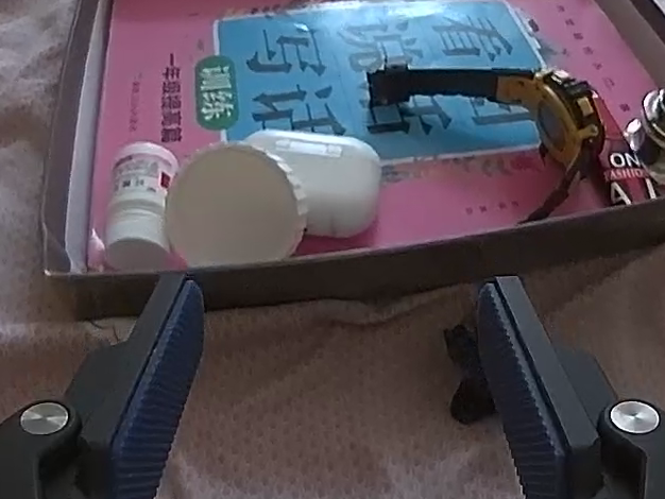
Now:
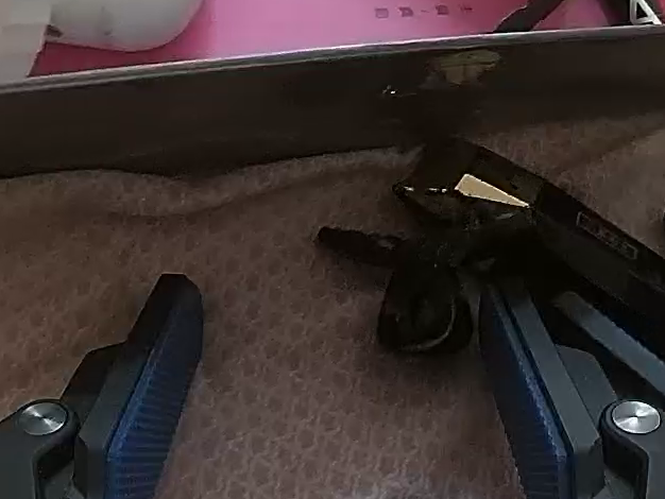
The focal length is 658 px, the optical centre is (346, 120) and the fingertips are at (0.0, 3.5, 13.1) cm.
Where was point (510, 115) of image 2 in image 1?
[543, 261]
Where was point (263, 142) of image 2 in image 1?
[413, 282]
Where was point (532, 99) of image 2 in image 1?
[553, 251]
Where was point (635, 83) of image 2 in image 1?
[619, 233]
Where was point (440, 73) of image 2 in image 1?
[505, 245]
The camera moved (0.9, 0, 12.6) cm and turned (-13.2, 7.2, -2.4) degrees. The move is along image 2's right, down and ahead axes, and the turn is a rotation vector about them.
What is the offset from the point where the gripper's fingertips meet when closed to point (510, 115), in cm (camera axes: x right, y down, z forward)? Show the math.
Same point in image 1: (543, 261)
Lens distortion: too large to triangulate
Depth by eye ≈ 13.4 cm
Right of the camera = (x - centre x) × depth / focal length = (510 - 346) × 13.4 / 658 = 3.3 cm
Down from the camera = (y - centre y) × depth / focal length = (115 - 120) × 13.4 / 658 = -0.1 cm
From the fingertips = (right, down, depth) - fingertips = (3.3, -0.1, 13.4) - (0.0, 3.5, 13.1) = (3.3, -3.6, 0.3) cm
Would closing now pinch that exact spot? no
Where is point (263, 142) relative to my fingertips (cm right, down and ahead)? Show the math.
Same point in image 1: (413, 282)
Lens distortion: too large to triangulate
Depth by eye ≈ 11.9 cm
Right of the camera = (x - centre x) × depth / focal length = (263 - 346) × 11.9 / 658 = -1.5 cm
Down from the camera = (y - centre y) × depth / focal length = (142 - 120) × 11.9 / 658 = 0.4 cm
From the fingertips = (right, down, depth) - fingertips = (-1.5, 0.4, 11.9) - (0.0, 3.5, 13.1) = (-1.5, -3.1, -1.2) cm
Would closing now pinch that exact spot? no
